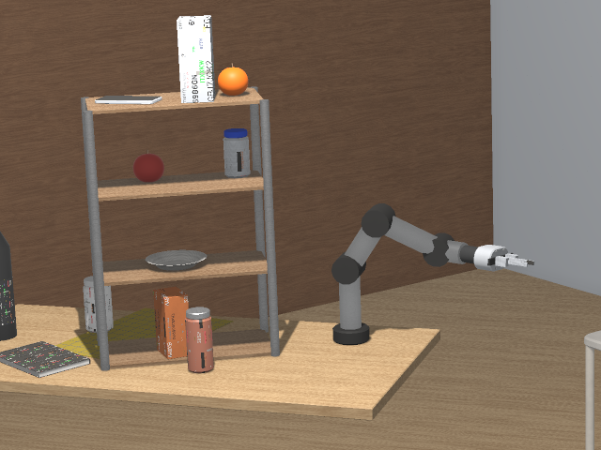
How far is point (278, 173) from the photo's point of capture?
725.3 centimetres

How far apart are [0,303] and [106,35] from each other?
257.8 cm

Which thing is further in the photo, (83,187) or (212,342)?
(83,187)

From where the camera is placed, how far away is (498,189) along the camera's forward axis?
7.924 meters

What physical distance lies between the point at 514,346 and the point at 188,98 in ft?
10.416

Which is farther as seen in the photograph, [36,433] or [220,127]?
[220,127]

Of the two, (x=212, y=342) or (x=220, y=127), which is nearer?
(x=212, y=342)

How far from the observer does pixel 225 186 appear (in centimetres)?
401.3

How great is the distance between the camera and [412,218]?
7.712m

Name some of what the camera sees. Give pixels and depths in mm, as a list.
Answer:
- book [42, 359]: 4089 mm
- box [171, 322]: 4048 mm

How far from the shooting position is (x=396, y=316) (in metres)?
7.287

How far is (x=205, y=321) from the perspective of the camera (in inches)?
155.65

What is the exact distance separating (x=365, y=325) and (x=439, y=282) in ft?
11.914

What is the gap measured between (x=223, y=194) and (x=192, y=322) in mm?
3184

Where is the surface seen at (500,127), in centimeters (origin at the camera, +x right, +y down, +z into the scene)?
(91.5, -44.4, 783.6)

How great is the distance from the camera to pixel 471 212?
25.939 feet

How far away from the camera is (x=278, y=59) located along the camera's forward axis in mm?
7154

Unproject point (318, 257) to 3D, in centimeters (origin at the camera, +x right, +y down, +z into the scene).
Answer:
(7.9, 14.1, 744.9)
